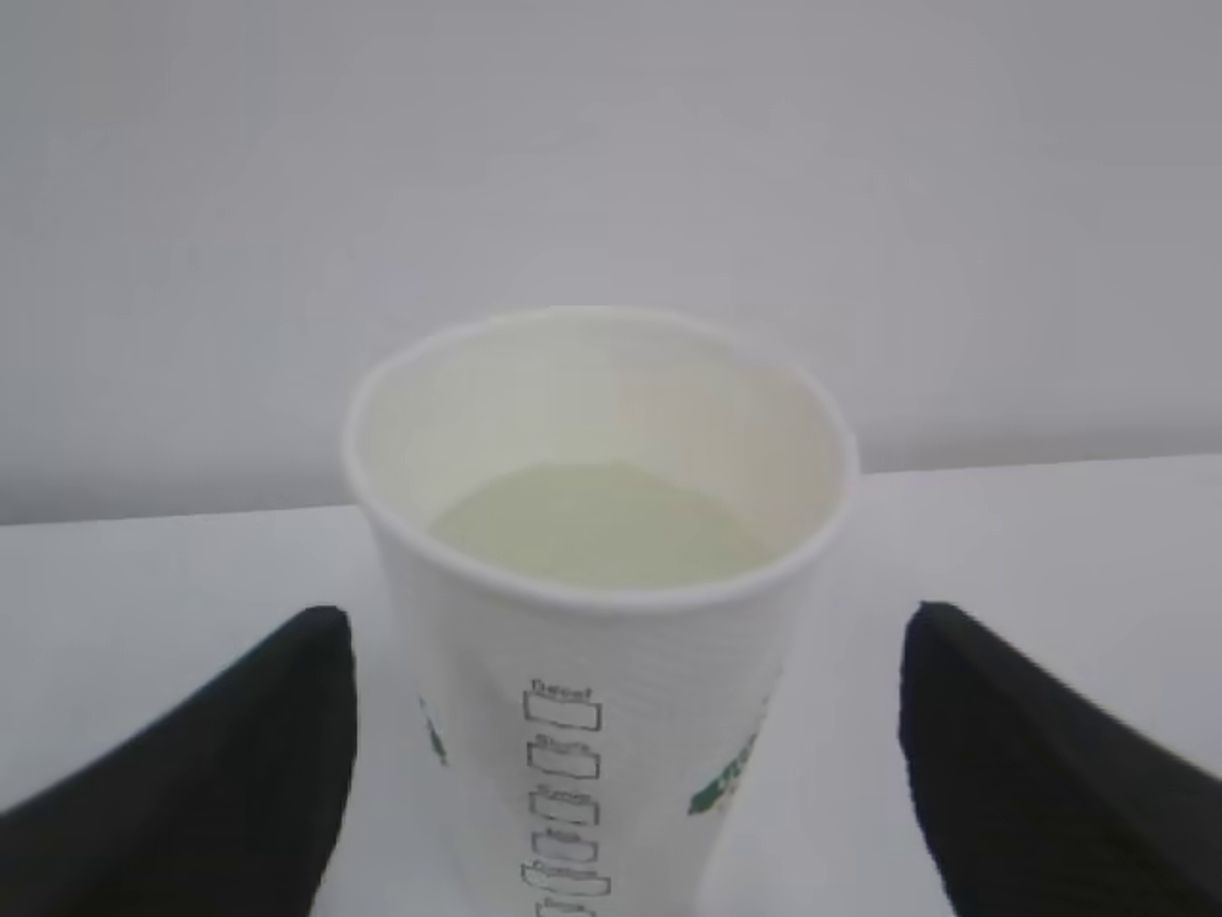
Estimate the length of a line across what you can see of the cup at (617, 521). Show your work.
Physical size ≈ 11.1 cm
Opposite edges: (555, 309), (713, 842)
Size in pixels = √((713 - 555)² + (842 - 309)²) = 556 px
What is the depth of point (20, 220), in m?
0.277
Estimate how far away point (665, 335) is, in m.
0.190
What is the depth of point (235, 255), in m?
0.293
